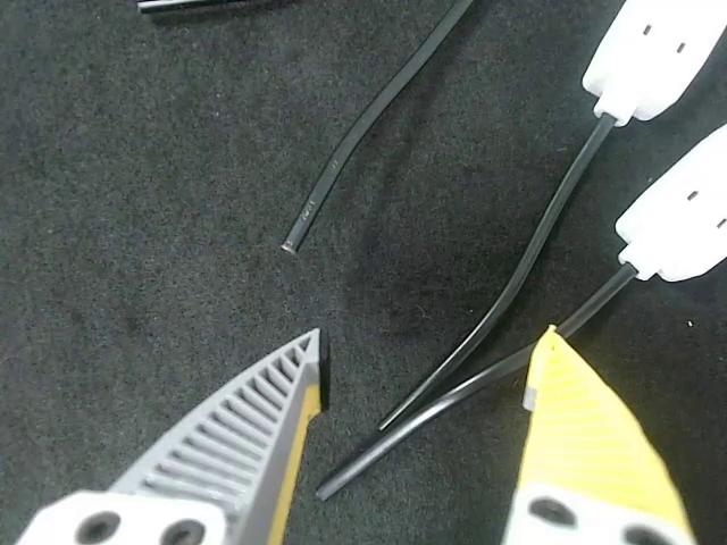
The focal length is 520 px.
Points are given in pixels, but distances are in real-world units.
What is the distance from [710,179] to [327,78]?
127mm

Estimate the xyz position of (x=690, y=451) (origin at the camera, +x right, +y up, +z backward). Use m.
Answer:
(0.113, -0.062, -0.172)

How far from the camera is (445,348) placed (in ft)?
0.581

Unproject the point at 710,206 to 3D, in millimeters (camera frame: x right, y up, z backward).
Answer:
(108, 18, -155)

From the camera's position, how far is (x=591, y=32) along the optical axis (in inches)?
7.26

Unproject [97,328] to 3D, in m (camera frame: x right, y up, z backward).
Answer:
(-0.089, -0.022, -0.181)

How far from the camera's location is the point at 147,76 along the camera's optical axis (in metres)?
0.187

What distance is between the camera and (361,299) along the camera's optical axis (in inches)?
7.06

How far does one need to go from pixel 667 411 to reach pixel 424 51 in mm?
148

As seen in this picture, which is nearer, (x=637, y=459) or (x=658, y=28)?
(x=637, y=459)

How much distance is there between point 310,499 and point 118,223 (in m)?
0.116

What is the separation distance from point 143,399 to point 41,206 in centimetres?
7.8

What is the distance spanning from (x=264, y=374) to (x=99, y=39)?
0.492 feet

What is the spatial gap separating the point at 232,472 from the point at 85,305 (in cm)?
12.3

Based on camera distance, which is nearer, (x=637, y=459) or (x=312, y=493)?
(x=637, y=459)

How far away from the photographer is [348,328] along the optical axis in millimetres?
179

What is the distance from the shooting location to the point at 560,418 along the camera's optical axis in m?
0.106

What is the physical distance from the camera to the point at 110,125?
187 mm

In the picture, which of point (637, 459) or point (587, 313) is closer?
point (637, 459)

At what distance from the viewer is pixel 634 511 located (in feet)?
0.252

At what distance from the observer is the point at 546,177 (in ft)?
0.594
